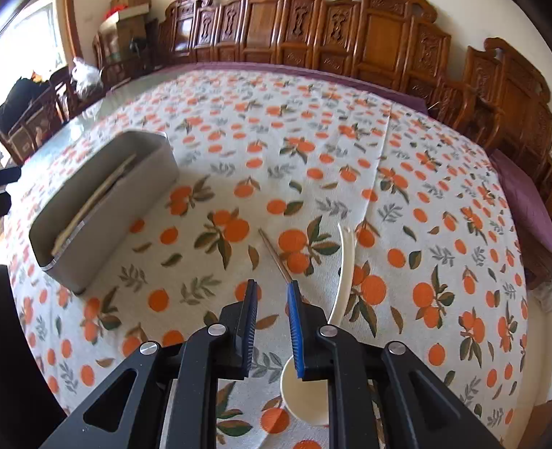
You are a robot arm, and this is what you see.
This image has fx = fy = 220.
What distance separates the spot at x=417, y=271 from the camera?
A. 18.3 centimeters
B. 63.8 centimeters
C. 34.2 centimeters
A. 18.3 centimeters
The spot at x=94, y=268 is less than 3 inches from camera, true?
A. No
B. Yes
A. No
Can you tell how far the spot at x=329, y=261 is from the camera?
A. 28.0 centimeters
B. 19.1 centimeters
B. 19.1 centimeters
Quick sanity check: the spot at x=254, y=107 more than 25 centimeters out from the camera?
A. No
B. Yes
B. Yes
